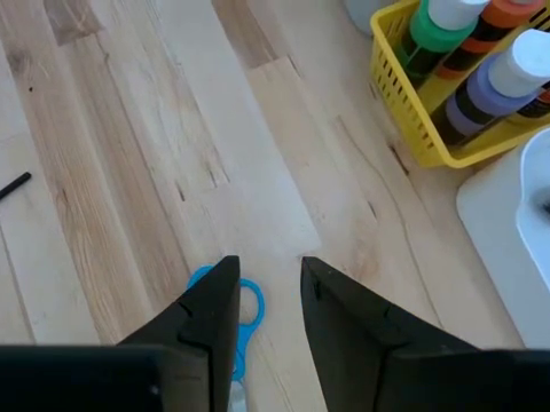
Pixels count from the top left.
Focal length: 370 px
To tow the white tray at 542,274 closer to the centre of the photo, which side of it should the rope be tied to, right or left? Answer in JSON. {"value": "left"}
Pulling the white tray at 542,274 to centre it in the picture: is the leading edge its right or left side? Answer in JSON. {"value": "left"}
